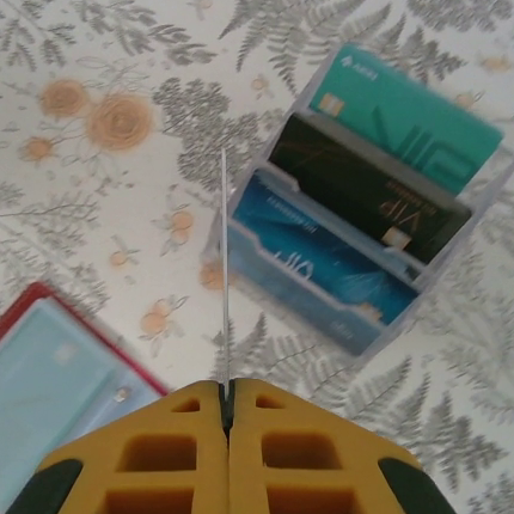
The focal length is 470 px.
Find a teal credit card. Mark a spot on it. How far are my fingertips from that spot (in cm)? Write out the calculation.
Where the fingertips would meet: pixel (229, 406), depth ≈ 9.4 cm
Teal credit card: pixel (393, 110), depth ≈ 22.4 cm
Ahead = object depth − fingertip depth = 22.4 − 9.4 = 13.0 cm
Right of the fingertips ≈ 7.9 cm
Down from the fingertips ≈ -9.3 cm
Distance = √(ahead² + right² + down²) = √(13.0² + 7.9² + (-9.3)²) = 17.8 cm
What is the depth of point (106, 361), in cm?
24.7
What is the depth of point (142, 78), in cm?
30.7
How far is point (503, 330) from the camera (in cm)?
25.5
